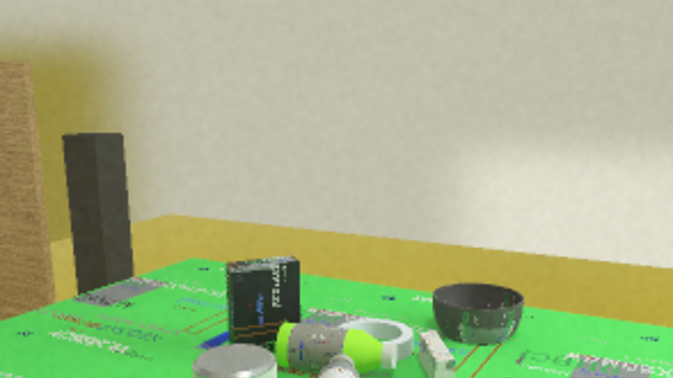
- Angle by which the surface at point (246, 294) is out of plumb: 1 deg
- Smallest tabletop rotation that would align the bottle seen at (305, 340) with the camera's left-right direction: 17 deg
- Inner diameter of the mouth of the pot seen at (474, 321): 12.0 cm
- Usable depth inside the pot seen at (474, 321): 5.3 cm
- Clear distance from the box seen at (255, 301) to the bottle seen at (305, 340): 1.4 cm
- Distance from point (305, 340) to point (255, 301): 9.1 cm
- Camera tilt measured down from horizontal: 8 deg
